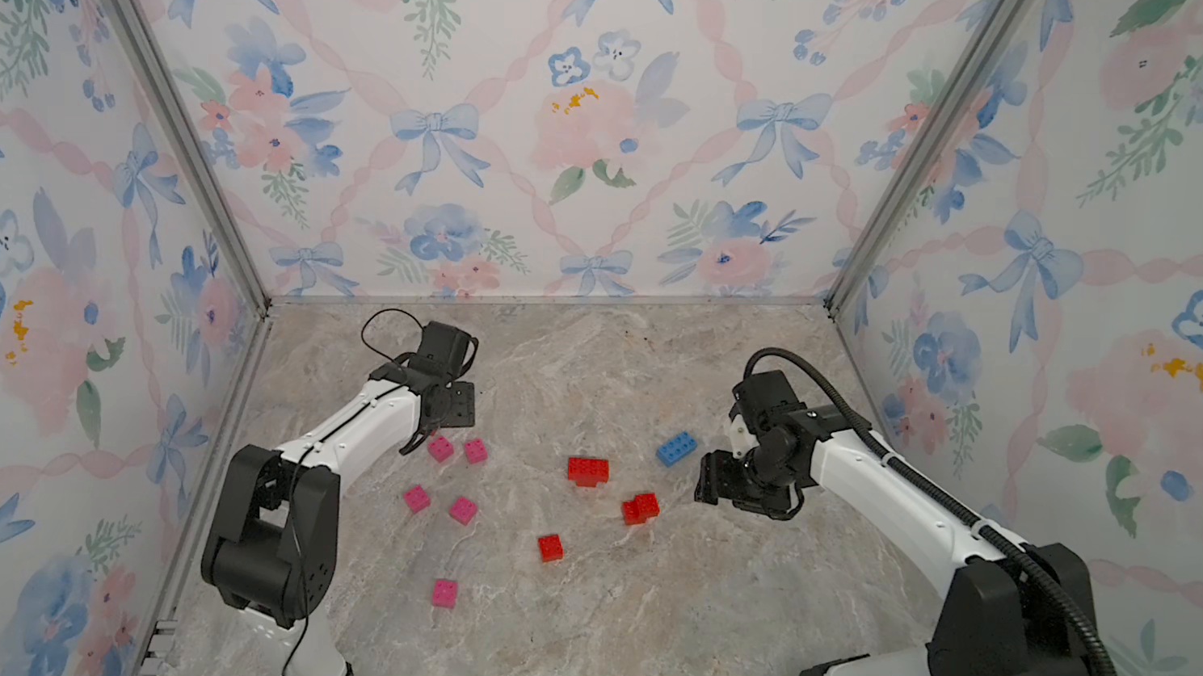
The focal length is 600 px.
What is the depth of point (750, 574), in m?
0.886
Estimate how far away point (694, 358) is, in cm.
114.1
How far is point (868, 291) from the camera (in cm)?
117.8
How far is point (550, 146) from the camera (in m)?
1.012
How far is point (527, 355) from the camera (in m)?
1.145
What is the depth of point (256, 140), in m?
0.988
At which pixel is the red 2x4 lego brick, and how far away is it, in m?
(582, 472), 0.951 m
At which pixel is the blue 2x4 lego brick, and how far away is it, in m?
(676, 449), 0.993 m
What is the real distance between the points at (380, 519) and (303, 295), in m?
0.555
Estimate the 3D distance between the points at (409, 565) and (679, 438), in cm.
48.2
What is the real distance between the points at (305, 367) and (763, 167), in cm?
89.1
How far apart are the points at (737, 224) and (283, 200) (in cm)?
83.5
